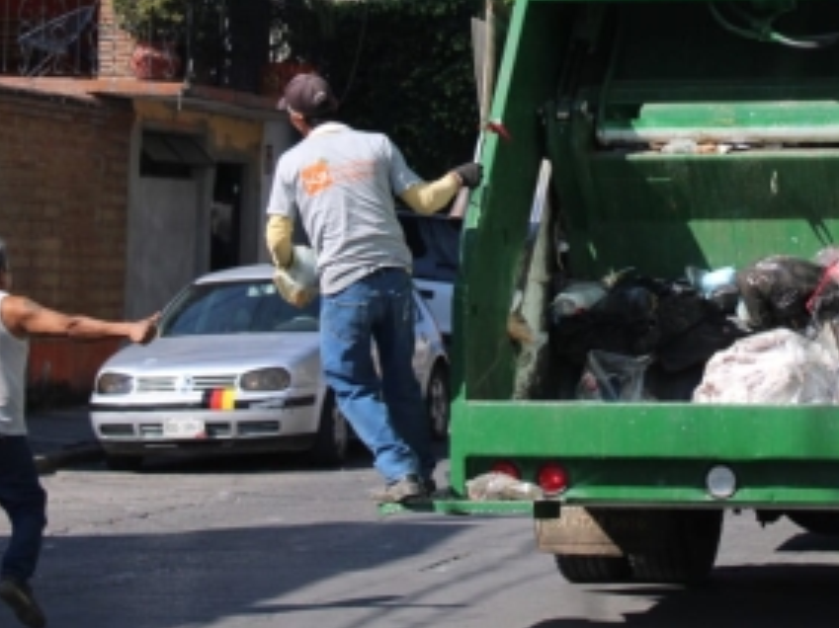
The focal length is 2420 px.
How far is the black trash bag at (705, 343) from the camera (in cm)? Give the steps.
Opposite edges: (660, 367), (735, 322)
Actual span ≈ 32.3 cm
Apparent span = √((735 - 660)² + (367 - 322)²) = 87 px
Distance from the camera = focal length · actual span / apparent span = 2420 · 32.3 / 87 = 898.5 cm
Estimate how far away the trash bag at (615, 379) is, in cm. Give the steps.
Opposite edges: (579, 377), (647, 376)
Actual span ≈ 24.7 cm
Apparent span = √((647 - 579)² + (377 - 376)²) = 68 px
Distance from the camera = focal length · actual span / apparent span = 2420 · 24.7 / 68 = 879.0 cm
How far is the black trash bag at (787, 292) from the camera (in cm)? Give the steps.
Opposite edges: (738, 278), (822, 278)
Actual span ≈ 31.3 cm
Apparent span = 822 - 738 = 84 px
Distance from the camera = focal length · actual span / apparent span = 2420 · 31.3 / 84 = 901.7 cm
